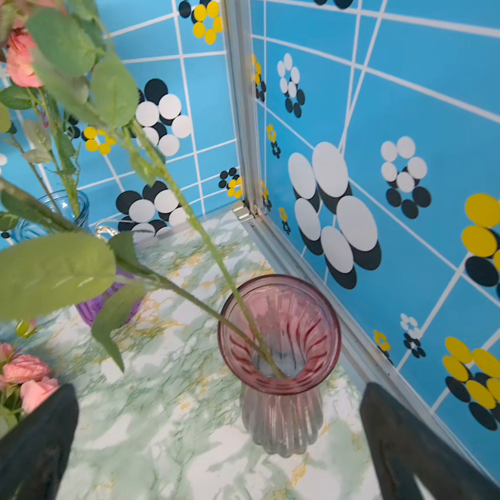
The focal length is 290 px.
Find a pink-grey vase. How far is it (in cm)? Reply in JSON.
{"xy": [294, 316], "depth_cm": 26.8}
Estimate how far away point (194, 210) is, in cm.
69.8
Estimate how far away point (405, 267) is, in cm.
35.3
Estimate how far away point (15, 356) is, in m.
0.495
